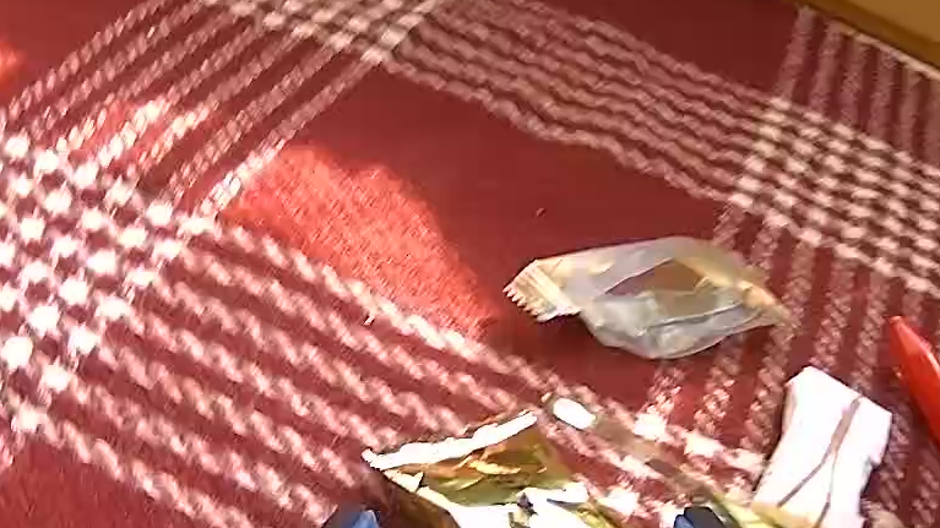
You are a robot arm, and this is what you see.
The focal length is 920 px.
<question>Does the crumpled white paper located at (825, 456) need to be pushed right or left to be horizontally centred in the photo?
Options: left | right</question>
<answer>left</answer>
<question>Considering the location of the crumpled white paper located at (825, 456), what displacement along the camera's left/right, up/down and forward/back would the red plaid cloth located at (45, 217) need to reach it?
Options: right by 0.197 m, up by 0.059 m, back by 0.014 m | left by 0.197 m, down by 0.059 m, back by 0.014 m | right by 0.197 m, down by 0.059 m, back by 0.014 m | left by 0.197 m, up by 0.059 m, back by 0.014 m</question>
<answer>right by 0.197 m, down by 0.059 m, back by 0.014 m</answer>
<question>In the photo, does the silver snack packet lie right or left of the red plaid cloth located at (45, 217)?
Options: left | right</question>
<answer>right</answer>
